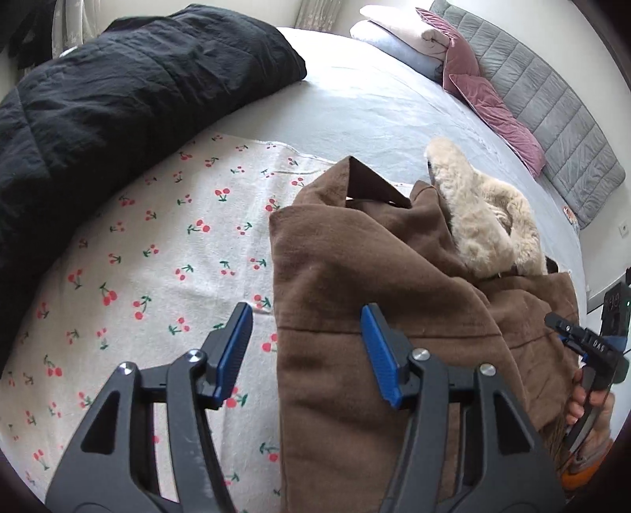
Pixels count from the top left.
The camera is separated from point column 110, row 289 by 12.4 cm.
The depth at point column 463, row 93 is 85.4 cm.
A string stretched from point column 165, row 181 to point column 289, row 233 would measure 13.7 cm.
Relative to the camera, point column 146, row 355 sits at a depth of 11.3 cm.
